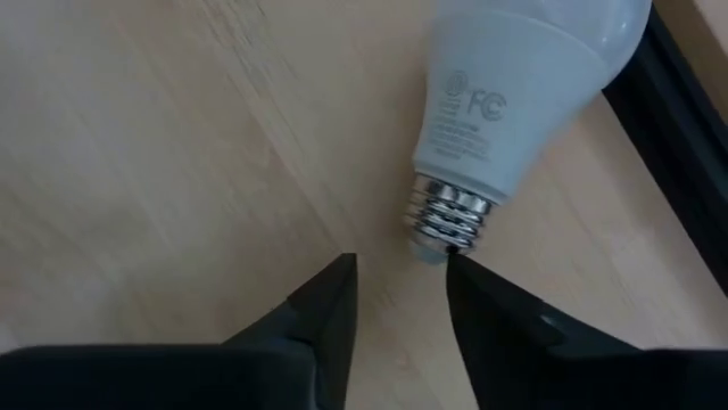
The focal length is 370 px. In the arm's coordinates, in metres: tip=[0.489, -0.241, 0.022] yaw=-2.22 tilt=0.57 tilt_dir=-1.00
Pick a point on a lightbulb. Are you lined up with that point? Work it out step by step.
Lightbulb: at (513, 79)
Where the gripper would land: (387, 270)
Gap right in the image ~ 0.020 m
Gap up in the image ~ 0.047 m
Image right, in the arm's axes = (cos(yaw), sin(yaw)) = (cos(-2.22), sin(-2.22)) = (-0.605, -0.797)
Image up, in the arm's axes = (-sin(yaw), cos(yaw)) = (0.797, -0.605)
Move = gap right * image right + gap up * image up = 0.020 * (-0.605, -0.797) + 0.047 * (0.797, -0.605) = (0.025, -0.044) m
New position = tip + move = (0.489, -0.241) + (0.025, -0.044) = (0.514, -0.285) m
Length of the move = sqrt(0.025**2 + (-0.044)**2) = 0.051 m
Lined up (within 0.02 m)? 0.051 >= 0.02, so no
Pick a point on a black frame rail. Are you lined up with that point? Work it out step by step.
Black frame rail: at (683, 103)
Where the gripper would land: (387, 270)
Gap right in the image ~ 0.116 m
Gap up in the image ~ 0.065 m
Image right, in the arm's axes = (cos(yaw), sin(yaw)) = (cos(-2.22), sin(-2.22)) = (-0.605, -0.797)
Image up, in the arm's axes = (-sin(yaw), cos(yaw)) = (0.797, -0.605)
Move = gap right * image right + gap up * image up = 0.116 * (-0.605, -0.797) + 0.065 * (0.797, -0.605) = (-0.018, -0.132) m
New position = tip + move = (0.489, -0.241) + (-0.018, -0.132) = (0.471, -0.373) m
Length of the move = sqrt((-0.018)**2 + (-0.132)**2) = 0.133 m
Lined up (within 0.02 m)? 0.133 >= 0.02, so no
